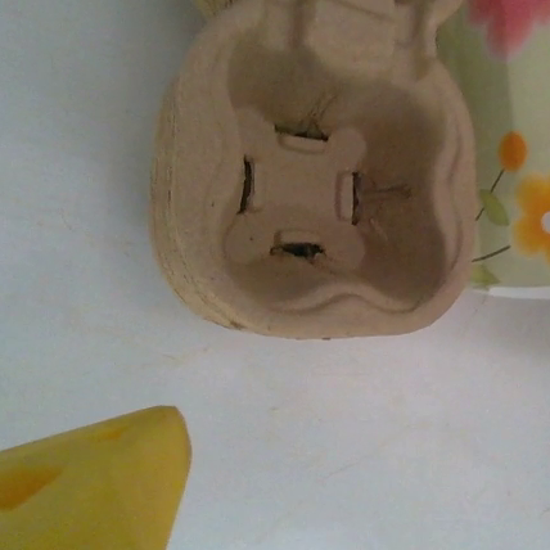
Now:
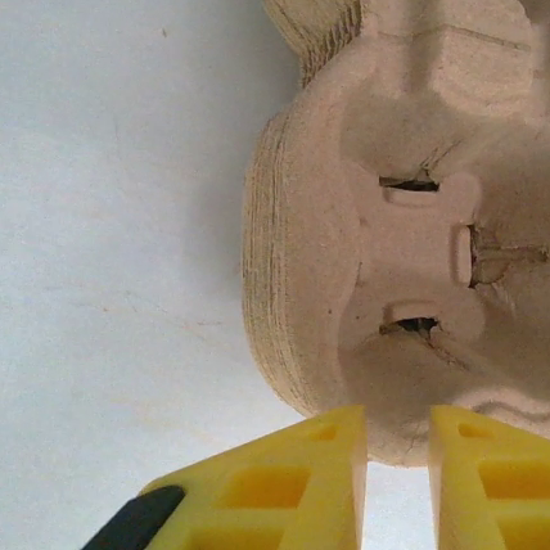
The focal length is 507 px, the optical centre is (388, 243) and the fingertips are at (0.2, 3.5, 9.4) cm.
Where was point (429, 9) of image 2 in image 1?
out of view
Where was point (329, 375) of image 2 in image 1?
[210, 252]
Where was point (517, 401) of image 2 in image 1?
[372, 296]
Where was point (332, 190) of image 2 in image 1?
[218, 110]
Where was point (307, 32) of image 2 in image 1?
out of view
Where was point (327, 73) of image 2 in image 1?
[216, 21]
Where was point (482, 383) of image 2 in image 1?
[344, 282]
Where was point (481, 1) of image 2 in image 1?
out of view
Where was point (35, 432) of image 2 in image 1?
out of view
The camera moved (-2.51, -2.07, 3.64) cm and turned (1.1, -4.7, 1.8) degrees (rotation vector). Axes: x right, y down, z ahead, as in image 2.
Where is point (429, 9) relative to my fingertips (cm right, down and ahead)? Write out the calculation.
Same point in image 1: out of view, so can't triangulate
Depth by eye ≈ 12.9 cm
Right of the camera = (x - centre x) * depth / focal length = (429 - 388) * 12.9 / 507 = 1.0 cm
Down from the camera = (y - centre y) * depth / focal length = (9 - 243) * 12.9 / 507 = -6.0 cm
Offset = (right, down, depth) - fingertips = (1.0, -6.0, 12.9) - (0.2, 3.5, 9.4) = (0.8, -9.5, 3.5) cm
Between the fingers? no
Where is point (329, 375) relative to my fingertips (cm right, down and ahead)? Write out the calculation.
Same point in image 1: (210, 252)
Lens distortion: small
Corrected for the turn = (210, 252) rotated by (-1.1, 4.7, -1.8) degrees = (256, 266)
Shift in y = 266 - 375 = -109 px
Pixels from centre = 266 - 243 = 23 px
Depth = (focal length * move down - pixels from centre * move ahead) / shift = (507 * (-2.07) - 23 * 3.64) / (-109) = (-1049.49 - 83.72) / (-109) = -1133.21 / (-109) = 10.4 cm
Right of the camera = (x - centre x) * depth / focal length = (329 - 388) * 10.4 / 507 = -1.2 cm
Down from the camera = (y - centre y) * depth / focal length = (375 - 243) * 10.4 / 507 = 2.7 cm
Offset = (right, down, depth) - fingertips = (-1.2, 2.7, 10.4) - (0.2, 3.5, 9.4) = (-1.4, -0.8, 1.0) cm
Between the fingers? maybe
